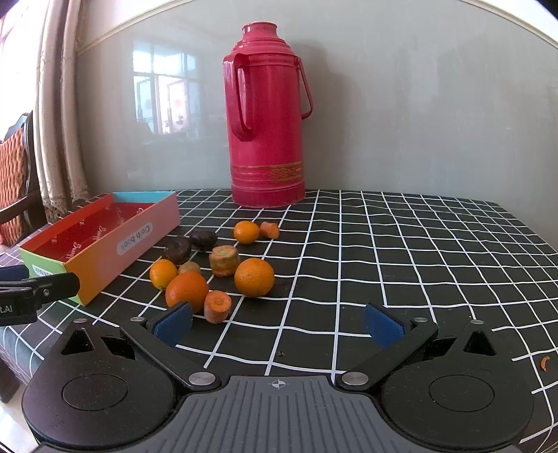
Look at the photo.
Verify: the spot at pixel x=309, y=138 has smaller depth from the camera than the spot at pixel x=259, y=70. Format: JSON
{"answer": false}
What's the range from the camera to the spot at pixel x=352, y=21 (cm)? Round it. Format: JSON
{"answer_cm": 40}
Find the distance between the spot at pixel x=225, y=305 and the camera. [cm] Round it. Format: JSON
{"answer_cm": 21}
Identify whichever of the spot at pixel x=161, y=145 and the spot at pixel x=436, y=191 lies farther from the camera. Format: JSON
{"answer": "spot at pixel x=161, y=145"}
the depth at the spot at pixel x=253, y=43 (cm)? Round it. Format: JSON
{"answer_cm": 36}
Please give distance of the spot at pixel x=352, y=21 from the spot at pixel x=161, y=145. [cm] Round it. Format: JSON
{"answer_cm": 57}
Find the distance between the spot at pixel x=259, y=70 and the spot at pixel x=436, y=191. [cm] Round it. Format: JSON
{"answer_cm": 46}
